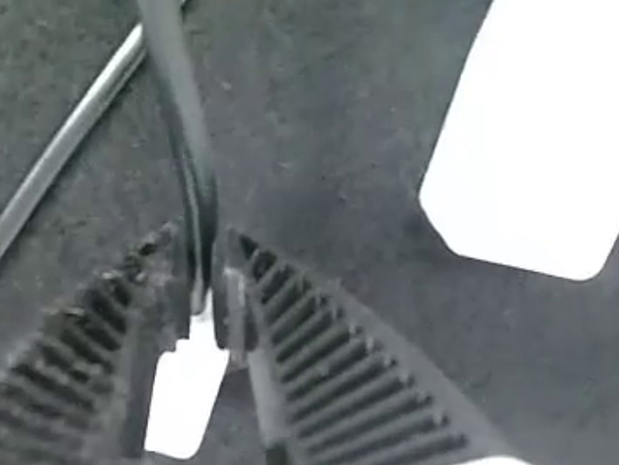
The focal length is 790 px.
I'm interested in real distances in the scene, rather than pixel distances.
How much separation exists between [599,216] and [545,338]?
30mm

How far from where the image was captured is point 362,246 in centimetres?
15.8

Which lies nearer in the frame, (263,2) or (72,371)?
(72,371)

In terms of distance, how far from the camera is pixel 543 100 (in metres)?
0.144

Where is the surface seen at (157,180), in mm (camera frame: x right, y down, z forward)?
(-29, -10, 148)

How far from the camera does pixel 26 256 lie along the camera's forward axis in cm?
15.3

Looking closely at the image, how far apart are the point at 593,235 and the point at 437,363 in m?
0.041

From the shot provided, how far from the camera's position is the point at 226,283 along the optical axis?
0.120 m

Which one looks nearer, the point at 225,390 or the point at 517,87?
the point at 517,87

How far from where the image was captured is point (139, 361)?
104mm

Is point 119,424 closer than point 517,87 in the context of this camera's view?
Yes

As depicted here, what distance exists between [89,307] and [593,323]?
109mm

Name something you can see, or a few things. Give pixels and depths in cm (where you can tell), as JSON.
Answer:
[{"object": "rounded block", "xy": [562, 141], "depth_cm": 14.8}, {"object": "held cord", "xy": [146, 2]}, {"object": "small white plug", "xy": [183, 399], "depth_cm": 17.2}]

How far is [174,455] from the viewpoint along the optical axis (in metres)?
0.179

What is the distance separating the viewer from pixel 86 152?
0.144 meters

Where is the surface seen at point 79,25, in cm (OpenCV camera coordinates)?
(-4.0, -3.6, 13.2)

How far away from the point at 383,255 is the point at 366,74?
3.8 cm

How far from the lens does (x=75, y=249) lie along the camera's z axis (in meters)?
0.153
